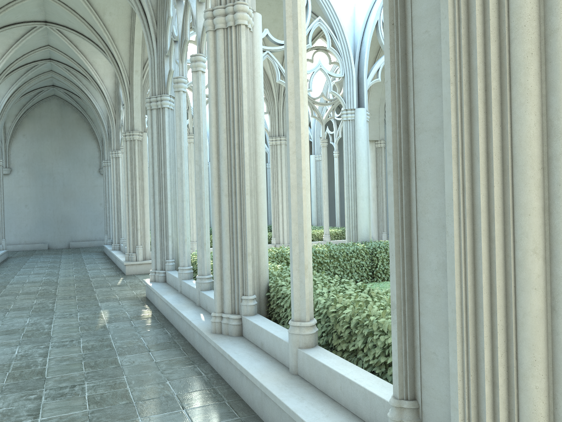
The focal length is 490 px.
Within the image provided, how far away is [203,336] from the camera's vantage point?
5.64 metres

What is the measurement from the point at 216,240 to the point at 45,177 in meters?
22.1

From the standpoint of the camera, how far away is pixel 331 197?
2905cm

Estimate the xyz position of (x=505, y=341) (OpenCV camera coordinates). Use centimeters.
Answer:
(93, 54, 202)

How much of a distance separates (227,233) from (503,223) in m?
3.83

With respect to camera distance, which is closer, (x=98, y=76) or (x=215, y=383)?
(x=215, y=383)

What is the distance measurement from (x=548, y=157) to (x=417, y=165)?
0.58 metres

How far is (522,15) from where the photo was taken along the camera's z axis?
196 cm

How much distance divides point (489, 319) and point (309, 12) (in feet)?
34.1

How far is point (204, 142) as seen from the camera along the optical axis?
7.23 meters

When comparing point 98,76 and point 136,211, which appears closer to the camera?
point 136,211

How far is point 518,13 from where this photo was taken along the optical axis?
196 centimetres

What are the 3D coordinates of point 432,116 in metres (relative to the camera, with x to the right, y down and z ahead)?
(0.71, -0.44, 2.27)

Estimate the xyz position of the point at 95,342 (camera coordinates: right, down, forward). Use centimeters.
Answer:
(-254, 180, 667)

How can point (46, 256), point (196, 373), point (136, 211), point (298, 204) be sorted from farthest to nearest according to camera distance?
point (46, 256) > point (136, 211) > point (196, 373) > point (298, 204)

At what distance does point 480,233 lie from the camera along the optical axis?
2.02 meters

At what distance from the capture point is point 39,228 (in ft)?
80.3

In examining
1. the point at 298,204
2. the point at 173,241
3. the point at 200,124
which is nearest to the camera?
the point at 298,204

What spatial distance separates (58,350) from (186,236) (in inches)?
109

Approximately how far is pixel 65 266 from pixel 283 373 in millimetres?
14124

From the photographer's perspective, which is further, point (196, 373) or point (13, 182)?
point (13, 182)

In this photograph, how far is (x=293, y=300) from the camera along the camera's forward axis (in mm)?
4171

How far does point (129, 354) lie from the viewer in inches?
240
